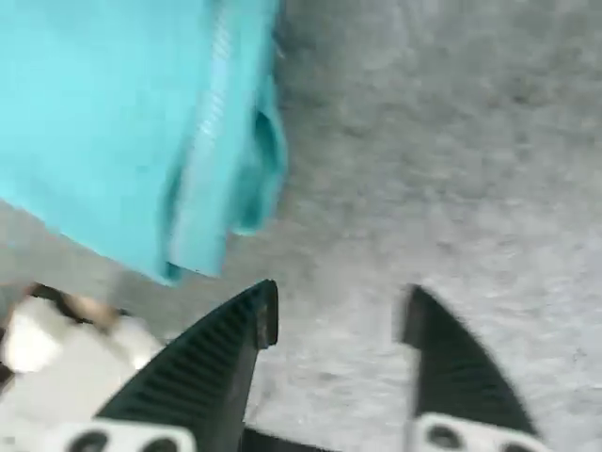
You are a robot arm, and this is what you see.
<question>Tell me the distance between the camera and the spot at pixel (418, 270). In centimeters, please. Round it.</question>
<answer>18cm</answer>
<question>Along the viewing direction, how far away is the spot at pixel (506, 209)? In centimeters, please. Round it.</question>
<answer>16cm</answer>
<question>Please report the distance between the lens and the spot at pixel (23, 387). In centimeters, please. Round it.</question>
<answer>19cm</answer>
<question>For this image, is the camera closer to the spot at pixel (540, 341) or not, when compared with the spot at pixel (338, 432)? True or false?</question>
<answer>true</answer>
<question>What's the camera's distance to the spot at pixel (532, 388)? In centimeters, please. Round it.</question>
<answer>21cm</answer>
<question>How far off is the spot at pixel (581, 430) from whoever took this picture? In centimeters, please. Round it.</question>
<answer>22cm</answer>
